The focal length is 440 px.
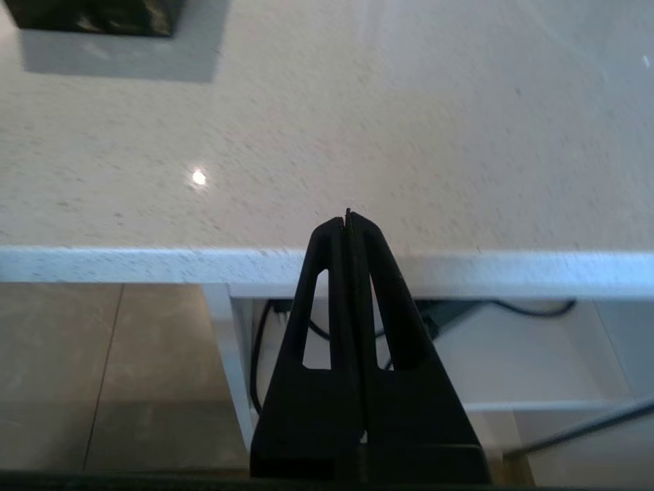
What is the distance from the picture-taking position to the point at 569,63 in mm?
365

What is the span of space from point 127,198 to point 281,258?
94 mm

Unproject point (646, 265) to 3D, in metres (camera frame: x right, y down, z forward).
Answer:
(0.198, 0.013, 0.279)

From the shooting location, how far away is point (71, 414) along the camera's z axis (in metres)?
0.998

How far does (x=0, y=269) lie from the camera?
0.241 meters

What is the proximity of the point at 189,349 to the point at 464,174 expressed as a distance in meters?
0.956

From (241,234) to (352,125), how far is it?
114 millimetres

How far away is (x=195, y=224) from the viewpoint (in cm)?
24.4

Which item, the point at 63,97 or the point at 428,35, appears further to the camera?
the point at 428,35

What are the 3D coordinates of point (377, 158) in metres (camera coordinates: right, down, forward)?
(0.032, -0.056, 0.286)

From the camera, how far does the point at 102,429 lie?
990 millimetres

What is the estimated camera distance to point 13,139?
25.9 centimetres

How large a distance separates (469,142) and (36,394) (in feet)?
3.764

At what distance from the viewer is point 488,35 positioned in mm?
374

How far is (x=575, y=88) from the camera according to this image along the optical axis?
0.349 metres

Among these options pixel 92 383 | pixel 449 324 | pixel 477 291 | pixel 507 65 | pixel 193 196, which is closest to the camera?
pixel 193 196

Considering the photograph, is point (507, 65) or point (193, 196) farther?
point (507, 65)

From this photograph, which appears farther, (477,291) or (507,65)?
(507,65)

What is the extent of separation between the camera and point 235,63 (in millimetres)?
319

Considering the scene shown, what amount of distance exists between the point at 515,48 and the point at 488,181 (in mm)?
152

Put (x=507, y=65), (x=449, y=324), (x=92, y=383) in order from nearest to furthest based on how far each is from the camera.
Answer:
(x=507, y=65)
(x=449, y=324)
(x=92, y=383)

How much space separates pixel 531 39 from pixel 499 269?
0.225m

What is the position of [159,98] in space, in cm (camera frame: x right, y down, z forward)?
(-11.3, -9.8, 29.1)
